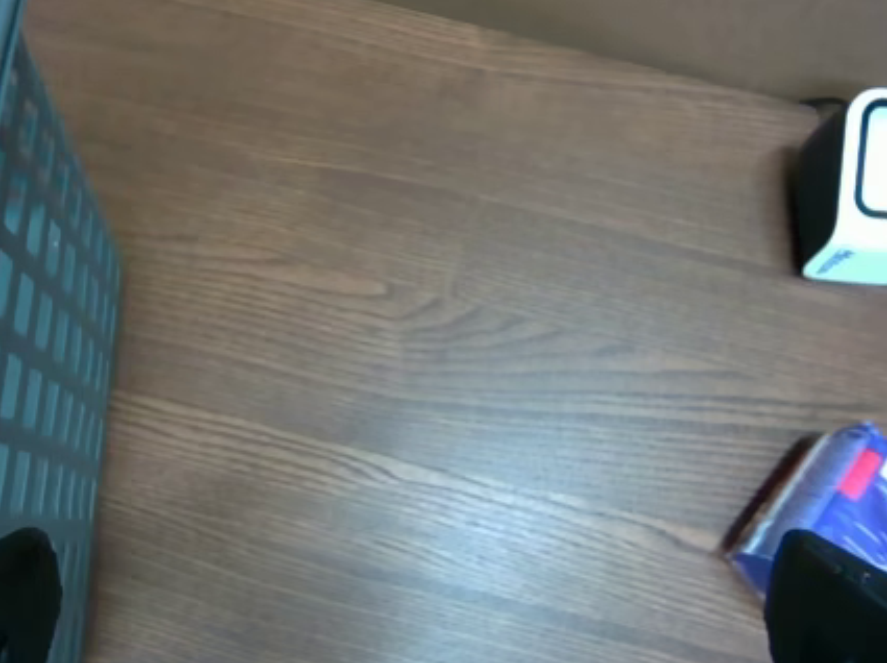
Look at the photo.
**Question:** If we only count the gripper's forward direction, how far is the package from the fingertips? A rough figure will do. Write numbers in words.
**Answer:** twenty-six centimetres

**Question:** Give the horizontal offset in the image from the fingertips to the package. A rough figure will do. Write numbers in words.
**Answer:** twenty-eight centimetres right

